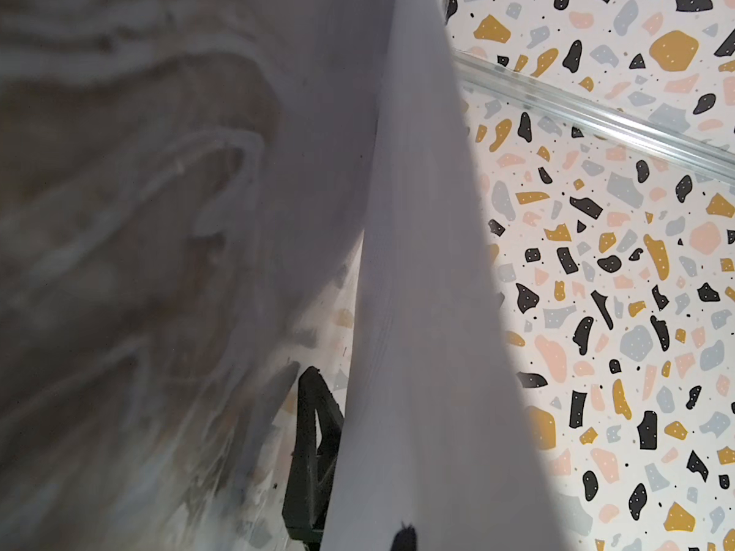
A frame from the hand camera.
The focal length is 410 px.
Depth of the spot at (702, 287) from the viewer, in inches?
Close to 24.5 inches.
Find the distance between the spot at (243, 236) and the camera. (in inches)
Depth: 3.9 inches.
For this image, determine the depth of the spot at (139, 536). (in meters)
Around 0.087 meters.
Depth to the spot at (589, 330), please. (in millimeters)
Looks like 593 millimeters.
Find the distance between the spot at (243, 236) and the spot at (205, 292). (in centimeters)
My estimate is 1.7 centimeters.
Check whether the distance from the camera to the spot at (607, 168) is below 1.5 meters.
Yes.
